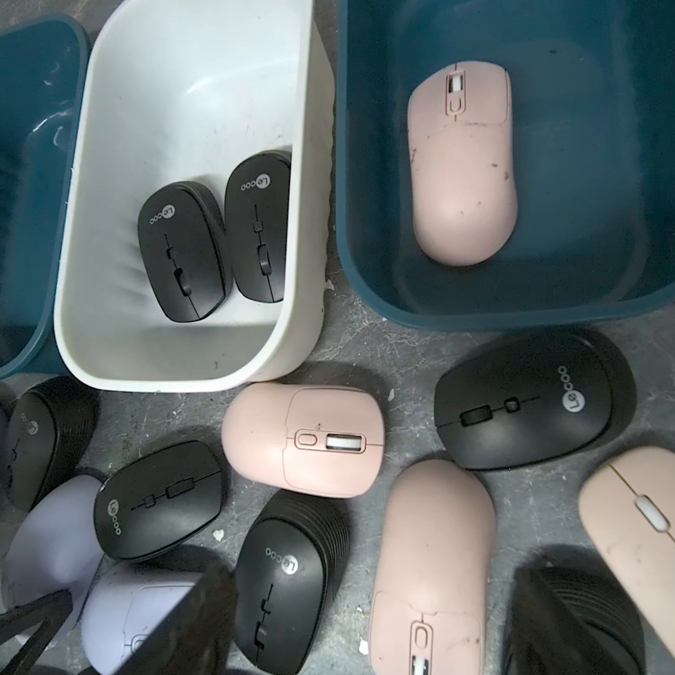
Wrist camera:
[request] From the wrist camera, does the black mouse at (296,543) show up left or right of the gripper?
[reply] left
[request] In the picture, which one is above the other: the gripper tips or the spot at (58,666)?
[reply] the gripper tips
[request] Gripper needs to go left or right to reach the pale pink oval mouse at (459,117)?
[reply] right
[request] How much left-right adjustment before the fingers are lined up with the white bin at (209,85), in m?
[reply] left by 0.131 meters
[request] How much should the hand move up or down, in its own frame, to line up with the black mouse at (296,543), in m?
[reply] down by 0.093 meters
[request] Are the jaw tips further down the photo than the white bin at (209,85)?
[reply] yes
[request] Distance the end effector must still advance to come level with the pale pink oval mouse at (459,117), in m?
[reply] 0.183 meters
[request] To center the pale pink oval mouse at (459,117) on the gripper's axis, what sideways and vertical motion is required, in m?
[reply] right by 0.042 meters, up by 0.100 meters
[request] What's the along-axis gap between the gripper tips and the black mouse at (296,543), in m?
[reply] 0.089 meters
